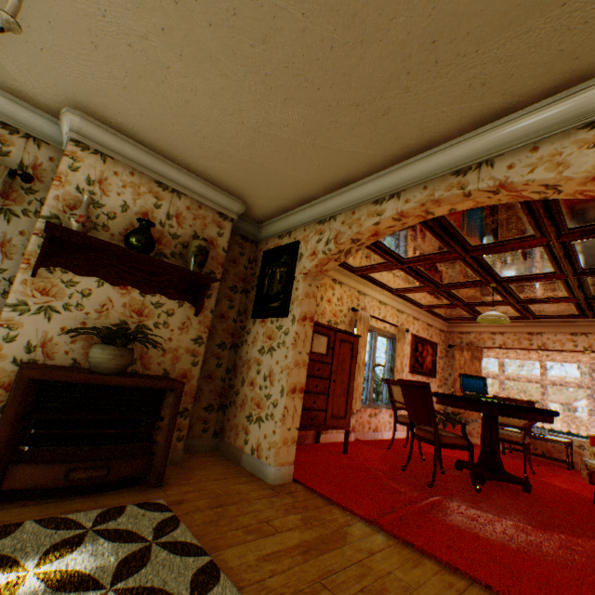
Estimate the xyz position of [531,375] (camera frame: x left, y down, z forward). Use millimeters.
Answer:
(-47967, 15925, 61031)

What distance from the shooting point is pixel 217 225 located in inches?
148

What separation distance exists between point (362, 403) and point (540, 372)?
4.83m

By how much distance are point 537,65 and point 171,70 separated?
249 cm

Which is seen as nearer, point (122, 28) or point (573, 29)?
point (573, 29)

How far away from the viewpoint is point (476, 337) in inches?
330

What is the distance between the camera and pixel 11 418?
80.2 inches

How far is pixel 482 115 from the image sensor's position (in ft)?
7.30

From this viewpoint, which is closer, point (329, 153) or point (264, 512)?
point (264, 512)

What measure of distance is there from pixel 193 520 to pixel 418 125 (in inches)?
137

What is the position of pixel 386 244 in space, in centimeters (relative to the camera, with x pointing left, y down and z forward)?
(-133, -80, 446)

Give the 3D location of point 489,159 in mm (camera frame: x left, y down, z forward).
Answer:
(-1495, -1075, 2316)

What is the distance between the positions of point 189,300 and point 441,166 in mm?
2885

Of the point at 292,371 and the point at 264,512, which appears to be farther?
the point at 292,371

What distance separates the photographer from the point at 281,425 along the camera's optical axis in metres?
3.21

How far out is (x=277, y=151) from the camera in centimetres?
292

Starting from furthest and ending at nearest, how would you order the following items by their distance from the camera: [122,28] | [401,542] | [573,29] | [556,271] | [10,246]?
[556,271]
[10,246]
[401,542]
[122,28]
[573,29]

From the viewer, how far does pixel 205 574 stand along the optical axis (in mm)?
1614

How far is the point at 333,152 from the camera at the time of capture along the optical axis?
2.83m

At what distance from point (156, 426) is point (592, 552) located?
13.2 ft

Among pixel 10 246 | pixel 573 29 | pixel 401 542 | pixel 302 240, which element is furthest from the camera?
pixel 302 240

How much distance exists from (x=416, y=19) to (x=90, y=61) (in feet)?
7.69

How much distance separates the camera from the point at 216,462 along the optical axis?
3.45 m
